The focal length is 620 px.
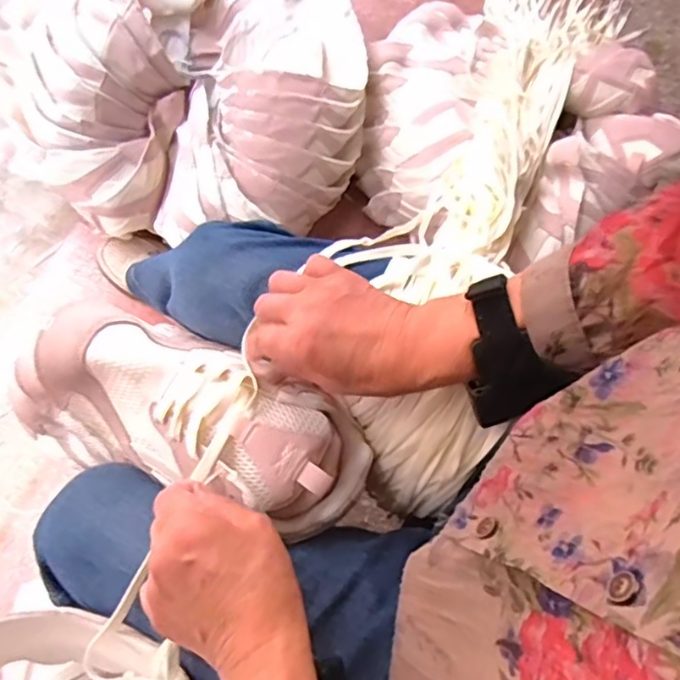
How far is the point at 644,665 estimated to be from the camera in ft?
0.631

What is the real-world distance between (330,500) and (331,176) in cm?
50.4

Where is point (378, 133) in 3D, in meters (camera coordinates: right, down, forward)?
(0.054, -0.285, 0.852)

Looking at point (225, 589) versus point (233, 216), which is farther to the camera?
point (233, 216)

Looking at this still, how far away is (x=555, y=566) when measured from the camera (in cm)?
24.3

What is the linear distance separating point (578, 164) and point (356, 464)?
0.549 metres

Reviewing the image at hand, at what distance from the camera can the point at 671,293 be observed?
28.1 centimetres

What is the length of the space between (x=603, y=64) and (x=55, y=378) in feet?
2.589

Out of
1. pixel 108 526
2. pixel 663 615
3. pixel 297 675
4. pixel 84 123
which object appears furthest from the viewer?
pixel 84 123

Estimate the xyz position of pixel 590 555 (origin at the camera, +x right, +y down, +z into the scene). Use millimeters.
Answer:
(95, 82, 235)

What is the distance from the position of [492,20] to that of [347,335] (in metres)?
0.819

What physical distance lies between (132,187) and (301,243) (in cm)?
42.3

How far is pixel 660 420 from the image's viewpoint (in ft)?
0.808

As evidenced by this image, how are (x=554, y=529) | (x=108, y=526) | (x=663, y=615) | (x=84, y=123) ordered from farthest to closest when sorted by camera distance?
(x=84, y=123)
(x=108, y=526)
(x=554, y=529)
(x=663, y=615)

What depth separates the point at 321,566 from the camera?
1.338ft

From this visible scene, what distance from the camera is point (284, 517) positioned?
433mm

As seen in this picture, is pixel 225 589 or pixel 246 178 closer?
pixel 225 589

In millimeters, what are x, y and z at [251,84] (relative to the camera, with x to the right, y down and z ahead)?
(-110, -320, 771)

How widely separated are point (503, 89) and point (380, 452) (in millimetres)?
572

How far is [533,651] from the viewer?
24.3cm

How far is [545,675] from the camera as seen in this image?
0.752 ft

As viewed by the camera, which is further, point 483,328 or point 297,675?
point 483,328

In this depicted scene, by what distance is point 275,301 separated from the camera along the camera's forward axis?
38.7cm
